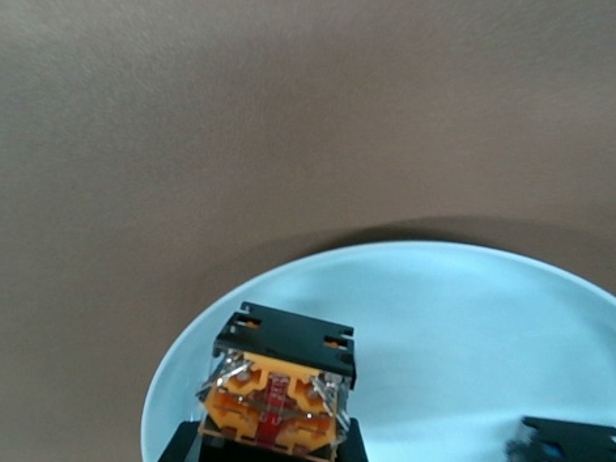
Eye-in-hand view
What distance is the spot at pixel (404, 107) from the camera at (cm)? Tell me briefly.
Maybe 13.3cm.
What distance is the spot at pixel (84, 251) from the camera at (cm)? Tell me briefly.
Looks like 16.0cm.
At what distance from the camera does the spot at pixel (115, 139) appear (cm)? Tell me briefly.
14.4cm.
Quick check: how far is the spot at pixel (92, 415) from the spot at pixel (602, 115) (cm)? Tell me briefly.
My estimate is 19.4cm.
